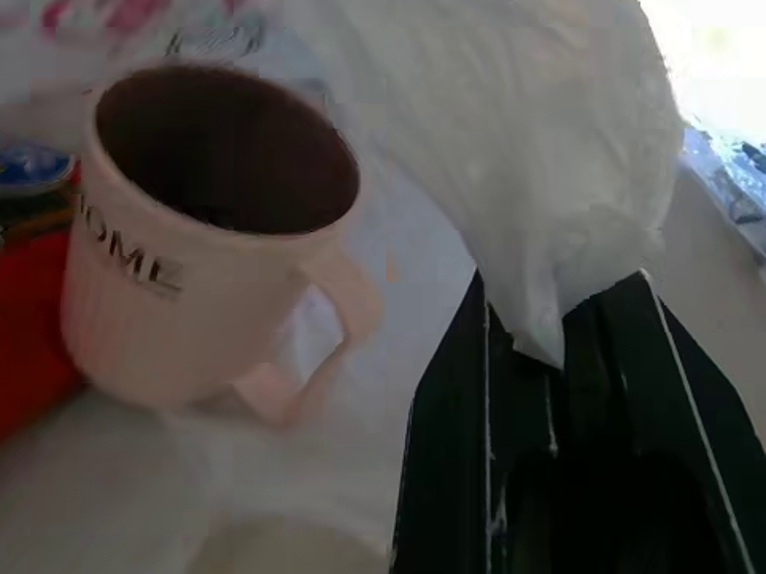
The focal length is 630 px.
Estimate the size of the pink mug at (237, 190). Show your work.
True size ≈ 11.2 cm
Edges: (211, 395), (252, 75)
Apparent size = √((252 - 211)² + (395 - 75)²) = 323 px
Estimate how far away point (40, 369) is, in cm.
19.7
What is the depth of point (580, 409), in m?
0.063
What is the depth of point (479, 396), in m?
0.061
